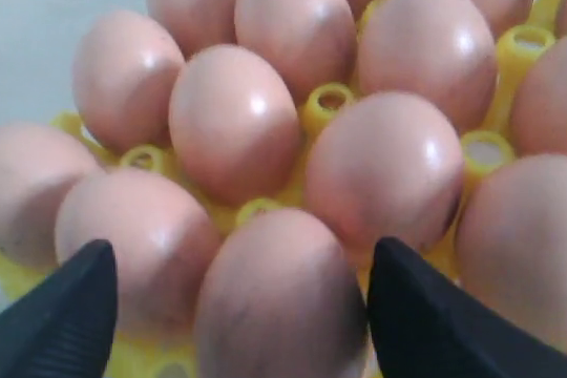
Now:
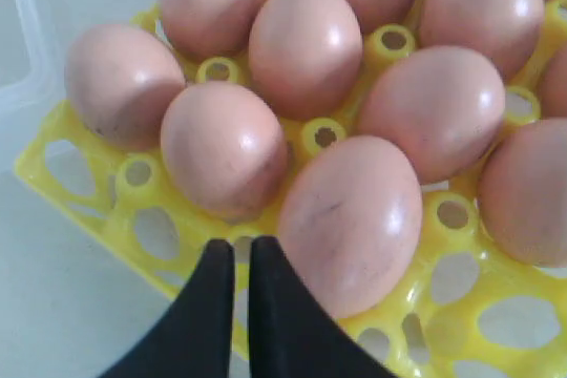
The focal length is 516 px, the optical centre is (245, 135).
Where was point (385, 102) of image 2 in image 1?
[319, 168]
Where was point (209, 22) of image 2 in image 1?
[122, 108]
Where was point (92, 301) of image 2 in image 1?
out of view
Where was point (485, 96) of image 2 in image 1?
[430, 144]
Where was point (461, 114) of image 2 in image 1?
[403, 170]
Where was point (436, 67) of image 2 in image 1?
[366, 119]
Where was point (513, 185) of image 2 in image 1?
[489, 252]
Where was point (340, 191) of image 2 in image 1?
[254, 285]
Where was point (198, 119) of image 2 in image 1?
[89, 216]
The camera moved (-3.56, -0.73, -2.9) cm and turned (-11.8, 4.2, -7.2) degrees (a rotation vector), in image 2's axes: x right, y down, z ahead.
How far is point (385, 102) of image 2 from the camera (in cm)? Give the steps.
Match in image 1: (319, 168)
Lens distortion: small
With the camera's turn undone = (319, 168) rotated by (11.8, -4.2, 7.2) degrees = (283, 68)
Parallax in x = 283 - 385 = -102 px
Pixels from centre = 283 - 245 = 38 px
Depth = (focal length * move right - pixels from centre * move ahead) / parallax = (516 * (-3.56) - 38 * (-2.9)) / (-102) = (-1836.96 - (-110.2)) / (-102) = -1726.76 / (-102) = 16.9 cm
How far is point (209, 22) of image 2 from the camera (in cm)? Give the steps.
Match in image 1: (122, 108)
Lens distortion: small
With the camera's turn undone = (122, 108) rotated by (11.8, -4.2, 7.2) degrees = (87, -22)
Parallax in x = 87 - 209 = -122 px
Pixels from centre = 87 - 245 = -158 px
Depth = (focal length * move right - pixels from centre * move ahead) / parallax = (516 * (-3.56) - (-158) * (-2.9)) / (-122) = (-1836.96 - 458.2) / (-122) = -2295.16 / (-122) = 18.8 cm
